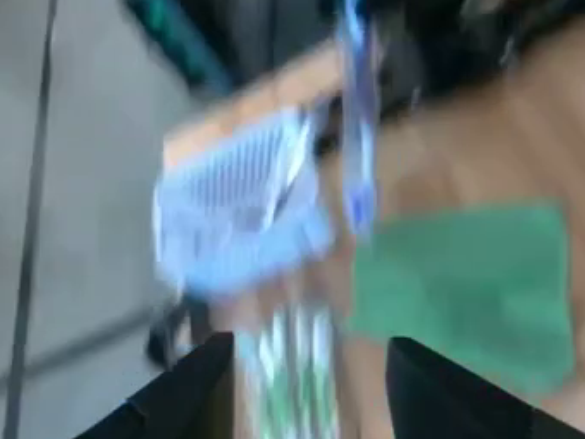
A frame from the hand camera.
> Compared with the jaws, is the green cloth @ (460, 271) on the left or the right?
right
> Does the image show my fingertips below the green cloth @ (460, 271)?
yes
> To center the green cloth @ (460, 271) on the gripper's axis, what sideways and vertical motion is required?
right by 17.1 cm and down by 11.9 cm
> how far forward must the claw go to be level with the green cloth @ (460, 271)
38.9 cm
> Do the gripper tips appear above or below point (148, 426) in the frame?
above
